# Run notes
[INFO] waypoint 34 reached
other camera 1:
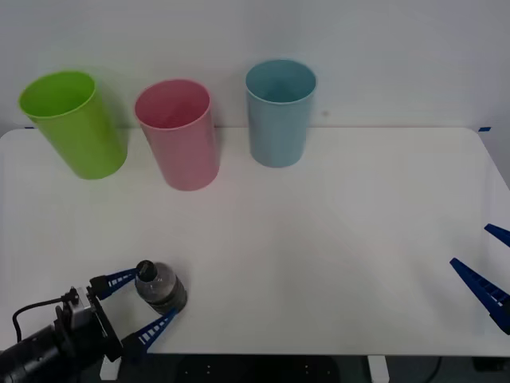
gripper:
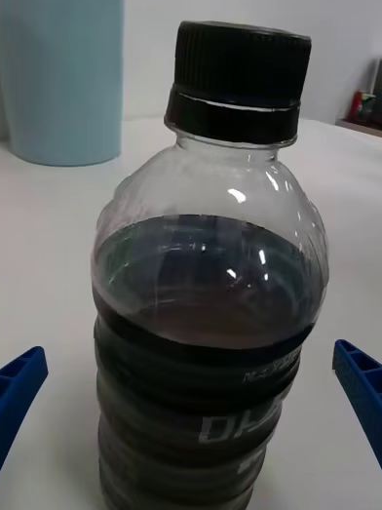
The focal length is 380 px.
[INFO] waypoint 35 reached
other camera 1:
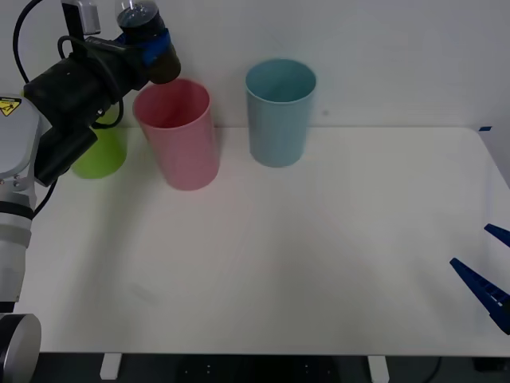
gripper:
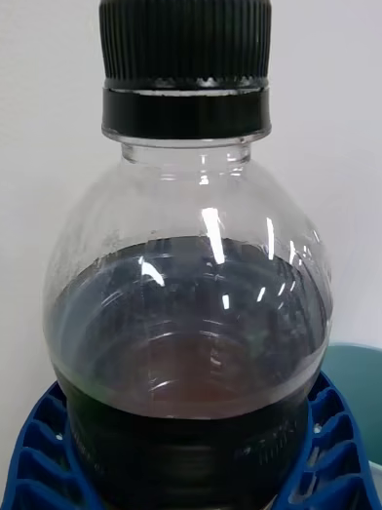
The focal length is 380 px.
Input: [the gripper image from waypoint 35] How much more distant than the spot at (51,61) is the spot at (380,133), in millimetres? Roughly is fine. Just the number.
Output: 91
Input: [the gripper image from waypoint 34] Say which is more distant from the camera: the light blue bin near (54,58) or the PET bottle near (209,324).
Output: light blue bin
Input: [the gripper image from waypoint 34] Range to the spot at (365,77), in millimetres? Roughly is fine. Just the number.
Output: 1498
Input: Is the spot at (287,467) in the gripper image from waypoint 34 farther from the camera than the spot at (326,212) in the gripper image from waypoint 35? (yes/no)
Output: No.
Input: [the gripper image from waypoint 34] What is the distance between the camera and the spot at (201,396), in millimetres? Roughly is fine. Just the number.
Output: 100
